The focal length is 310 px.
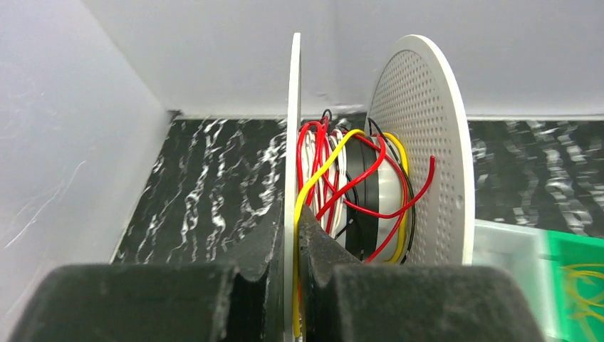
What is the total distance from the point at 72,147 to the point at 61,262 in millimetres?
185

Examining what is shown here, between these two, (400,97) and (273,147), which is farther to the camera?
(273,147)

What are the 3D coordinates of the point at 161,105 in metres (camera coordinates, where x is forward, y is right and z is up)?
(0.699, -0.308, 0.155)

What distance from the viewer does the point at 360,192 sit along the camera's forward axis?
0.16 m

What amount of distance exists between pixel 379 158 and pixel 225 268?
134mm

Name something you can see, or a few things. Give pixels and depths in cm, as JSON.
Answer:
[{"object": "white perforated spool", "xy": [421, 142], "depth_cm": 14.6}]

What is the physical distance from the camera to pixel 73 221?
19.75 inches

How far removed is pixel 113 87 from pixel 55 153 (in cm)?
16.6

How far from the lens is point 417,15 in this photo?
443 mm

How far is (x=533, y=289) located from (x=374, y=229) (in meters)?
0.32

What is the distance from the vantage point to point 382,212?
15.8 centimetres

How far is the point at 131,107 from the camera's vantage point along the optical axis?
2.007ft

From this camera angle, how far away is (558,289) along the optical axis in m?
0.33

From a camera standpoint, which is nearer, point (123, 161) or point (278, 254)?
point (278, 254)

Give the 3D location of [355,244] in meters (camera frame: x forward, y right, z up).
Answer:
(0.166, 0.032, -0.038)

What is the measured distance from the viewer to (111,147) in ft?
1.87

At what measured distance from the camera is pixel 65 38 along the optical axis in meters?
0.47

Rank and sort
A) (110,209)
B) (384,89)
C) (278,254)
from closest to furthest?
(278,254) → (384,89) → (110,209)
